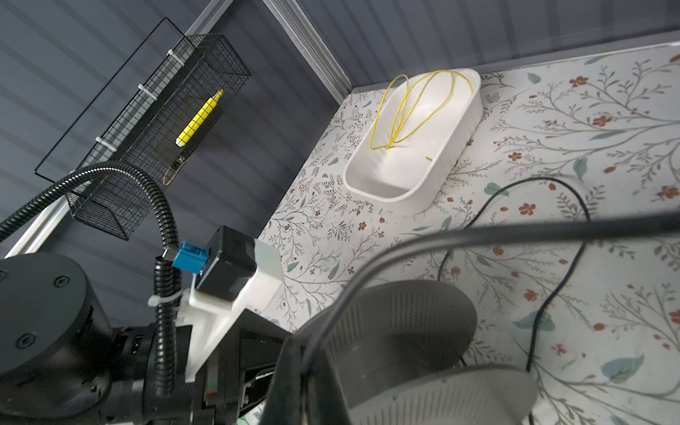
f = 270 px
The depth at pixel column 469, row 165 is 17.4 inches.
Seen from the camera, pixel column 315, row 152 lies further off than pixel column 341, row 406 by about 26.0 inches.
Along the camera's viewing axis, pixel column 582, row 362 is 11.1 inches out.
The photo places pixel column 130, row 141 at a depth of 19.7 inches.
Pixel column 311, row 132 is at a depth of 31.2 inches.
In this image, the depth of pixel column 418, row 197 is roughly 16.1 inches.
